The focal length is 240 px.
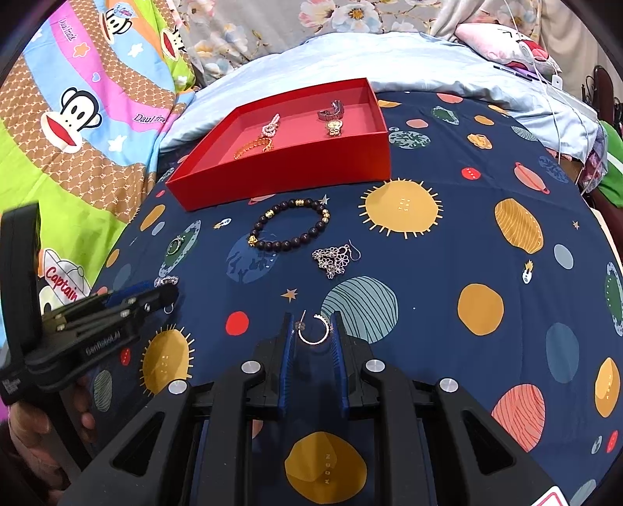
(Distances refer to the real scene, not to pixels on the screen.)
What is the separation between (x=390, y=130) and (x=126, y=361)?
0.398m

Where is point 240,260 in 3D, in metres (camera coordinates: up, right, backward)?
(0.001, -0.063, -0.201)

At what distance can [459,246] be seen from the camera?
0.153 metres

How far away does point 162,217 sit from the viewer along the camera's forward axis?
11.42 inches

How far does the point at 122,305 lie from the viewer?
11.8 cm

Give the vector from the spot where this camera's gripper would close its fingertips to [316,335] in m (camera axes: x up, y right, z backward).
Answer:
(-0.010, 0.001, -0.018)

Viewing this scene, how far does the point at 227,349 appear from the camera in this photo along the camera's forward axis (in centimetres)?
15.6

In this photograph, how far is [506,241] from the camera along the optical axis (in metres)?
0.141

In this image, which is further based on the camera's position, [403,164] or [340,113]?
[340,113]

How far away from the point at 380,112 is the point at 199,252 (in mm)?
226

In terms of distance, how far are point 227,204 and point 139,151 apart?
0.418 m

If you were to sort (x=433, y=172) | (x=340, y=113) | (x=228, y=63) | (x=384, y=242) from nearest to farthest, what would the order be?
(x=384, y=242) → (x=433, y=172) → (x=340, y=113) → (x=228, y=63)

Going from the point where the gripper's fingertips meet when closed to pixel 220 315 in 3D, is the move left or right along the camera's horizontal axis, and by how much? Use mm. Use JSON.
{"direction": "left", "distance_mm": 73}

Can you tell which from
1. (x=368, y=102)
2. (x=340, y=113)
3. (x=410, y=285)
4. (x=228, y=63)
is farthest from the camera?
(x=228, y=63)

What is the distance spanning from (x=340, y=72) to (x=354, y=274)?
47.9 cm

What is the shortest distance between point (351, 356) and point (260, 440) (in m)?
0.092

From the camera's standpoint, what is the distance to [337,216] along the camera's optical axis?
19.9 cm

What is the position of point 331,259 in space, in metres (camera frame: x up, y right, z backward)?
(0.002, 0.013, -0.177)

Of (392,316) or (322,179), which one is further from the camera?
(322,179)

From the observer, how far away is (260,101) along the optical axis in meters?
0.351

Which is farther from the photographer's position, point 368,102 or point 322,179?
point 368,102

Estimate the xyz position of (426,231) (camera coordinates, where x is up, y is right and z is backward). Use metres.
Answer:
(0.023, 0.086, -0.167)

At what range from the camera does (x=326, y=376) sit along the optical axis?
0.429 feet

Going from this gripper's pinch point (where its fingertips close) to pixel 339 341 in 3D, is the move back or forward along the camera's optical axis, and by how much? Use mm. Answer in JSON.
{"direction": "back", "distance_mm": 37}

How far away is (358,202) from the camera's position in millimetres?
201

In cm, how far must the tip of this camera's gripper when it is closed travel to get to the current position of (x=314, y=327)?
2.2

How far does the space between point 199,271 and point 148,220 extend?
0.622 feet
